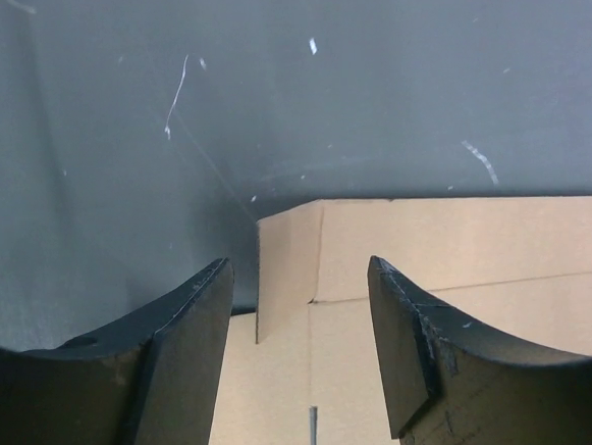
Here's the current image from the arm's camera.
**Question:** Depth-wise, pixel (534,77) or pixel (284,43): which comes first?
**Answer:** Pixel (284,43)

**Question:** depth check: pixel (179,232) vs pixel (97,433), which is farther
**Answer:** Pixel (179,232)

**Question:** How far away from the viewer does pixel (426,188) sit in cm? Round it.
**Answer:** 25 centimetres

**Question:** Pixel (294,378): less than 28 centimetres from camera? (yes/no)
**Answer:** Yes

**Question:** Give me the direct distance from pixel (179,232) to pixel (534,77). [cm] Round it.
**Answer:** 26 centimetres

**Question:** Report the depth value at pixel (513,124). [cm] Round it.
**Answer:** 27 centimetres

